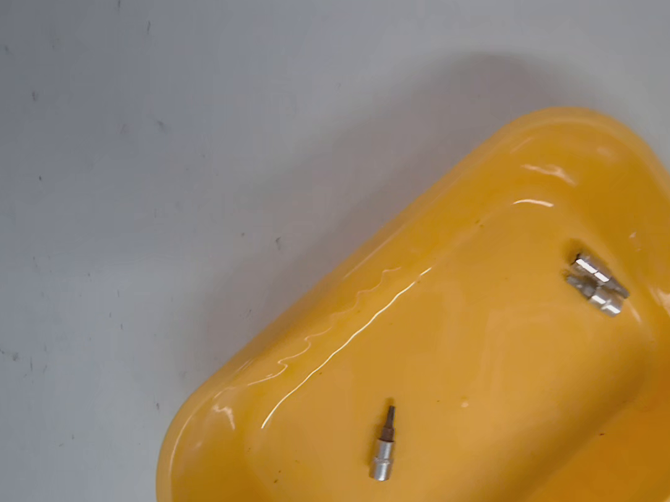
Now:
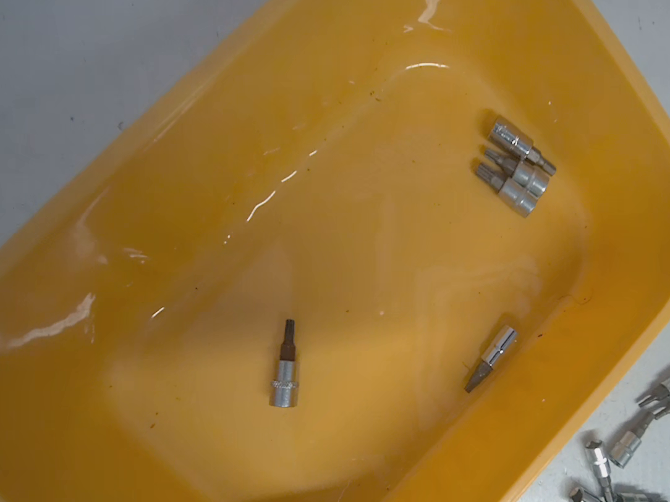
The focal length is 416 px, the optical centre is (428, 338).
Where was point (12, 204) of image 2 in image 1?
[190, 296]
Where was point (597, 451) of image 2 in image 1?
out of view
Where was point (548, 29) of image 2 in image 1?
[638, 197]
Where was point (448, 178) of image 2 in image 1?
[533, 294]
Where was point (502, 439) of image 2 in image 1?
out of view
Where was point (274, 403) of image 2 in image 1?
[373, 475]
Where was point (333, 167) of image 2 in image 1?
[437, 280]
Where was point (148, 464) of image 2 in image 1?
out of view
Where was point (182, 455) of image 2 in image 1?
out of view
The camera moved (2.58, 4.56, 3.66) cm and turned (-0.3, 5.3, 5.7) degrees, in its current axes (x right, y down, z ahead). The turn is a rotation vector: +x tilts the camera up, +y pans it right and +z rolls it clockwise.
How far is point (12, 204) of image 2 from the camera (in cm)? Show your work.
Match in image 1: (190, 296)
Lens distortion: small
Without the rotation = (190, 296) rotated by (0.3, -5.3, -5.7) degrees = (132, 318)
Disparity in x = 132 - 12 = 120 px
Pixels from centre = 132 - 428 = -296 px
Depth = (focal length × move right - pixels from centre × move ahead) / disparity = (416 × 2.58 - (-296) × 3.66) / 120 = (1073.28 - (-1083.36)) / 120 = 2156.64 / 120 = 18.0 cm
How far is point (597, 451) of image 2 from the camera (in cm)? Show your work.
Match in image 1: out of view, so can't triangulate
Depth ≈ 23.0 cm
